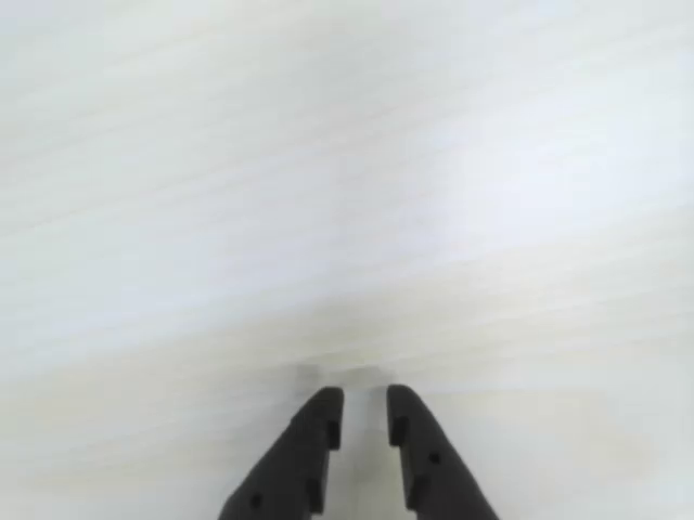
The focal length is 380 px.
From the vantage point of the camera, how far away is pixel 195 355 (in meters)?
0.128

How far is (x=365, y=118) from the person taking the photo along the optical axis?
0.122 meters

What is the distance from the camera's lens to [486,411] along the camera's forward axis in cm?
11.6

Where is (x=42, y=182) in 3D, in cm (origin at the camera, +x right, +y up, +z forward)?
(-9.9, 3.7, 13.7)

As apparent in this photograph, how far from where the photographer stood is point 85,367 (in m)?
0.134

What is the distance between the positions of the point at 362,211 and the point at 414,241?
19 mm

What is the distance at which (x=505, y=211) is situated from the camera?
0.116 m

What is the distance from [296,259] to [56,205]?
90 millimetres

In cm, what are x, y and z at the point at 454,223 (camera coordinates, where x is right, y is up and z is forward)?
(4.3, 1.9, 11.8)

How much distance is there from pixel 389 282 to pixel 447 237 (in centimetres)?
2.3

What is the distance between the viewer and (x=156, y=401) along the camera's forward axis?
12.9 centimetres

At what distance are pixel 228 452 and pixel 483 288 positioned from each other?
9.8 cm

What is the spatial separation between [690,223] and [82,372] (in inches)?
7.84

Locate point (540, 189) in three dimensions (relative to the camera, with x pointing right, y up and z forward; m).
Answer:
(0.068, 0.029, 0.114)

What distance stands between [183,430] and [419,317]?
87mm

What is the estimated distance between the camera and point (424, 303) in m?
0.119

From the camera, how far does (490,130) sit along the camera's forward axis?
0.382 feet

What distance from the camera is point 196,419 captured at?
0.127 m
